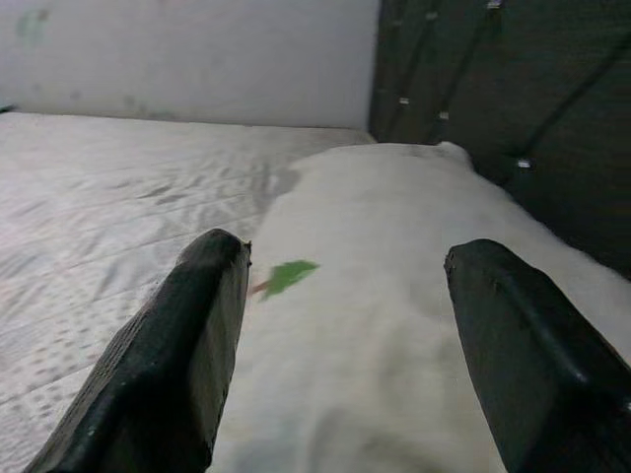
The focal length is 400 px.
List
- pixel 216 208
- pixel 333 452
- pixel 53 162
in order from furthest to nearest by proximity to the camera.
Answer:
pixel 53 162
pixel 216 208
pixel 333 452

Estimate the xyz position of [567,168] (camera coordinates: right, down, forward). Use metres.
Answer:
(0.255, -0.066, 0.411)

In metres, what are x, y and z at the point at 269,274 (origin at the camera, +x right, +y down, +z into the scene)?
(-0.034, 0.029, 0.285)

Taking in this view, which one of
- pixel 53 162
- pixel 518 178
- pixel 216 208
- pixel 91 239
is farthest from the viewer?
pixel 53 162

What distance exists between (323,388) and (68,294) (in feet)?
1.301

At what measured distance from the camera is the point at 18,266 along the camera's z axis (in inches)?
20.42

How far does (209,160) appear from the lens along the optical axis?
97.7cm

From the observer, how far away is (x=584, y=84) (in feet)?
1.280

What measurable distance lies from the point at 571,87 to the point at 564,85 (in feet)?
0.037

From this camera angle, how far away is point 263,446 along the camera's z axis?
0.620 ft

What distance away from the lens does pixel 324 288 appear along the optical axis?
274 millimetres

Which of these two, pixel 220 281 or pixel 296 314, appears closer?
pixel 220 281

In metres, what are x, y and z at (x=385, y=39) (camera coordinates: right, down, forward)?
(0.193, -0.550, 1.144)

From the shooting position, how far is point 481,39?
587 mm

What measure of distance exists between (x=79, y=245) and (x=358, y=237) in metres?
0.452

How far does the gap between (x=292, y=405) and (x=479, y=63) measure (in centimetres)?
56.8

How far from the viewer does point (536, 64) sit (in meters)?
0.460

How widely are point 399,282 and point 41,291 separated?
1.442 feet

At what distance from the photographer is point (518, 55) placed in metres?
0.497

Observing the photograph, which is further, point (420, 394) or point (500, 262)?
point (420, 394)

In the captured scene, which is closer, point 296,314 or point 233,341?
point 233,341

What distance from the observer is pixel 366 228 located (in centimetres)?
33.5

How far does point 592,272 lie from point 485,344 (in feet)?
0.824
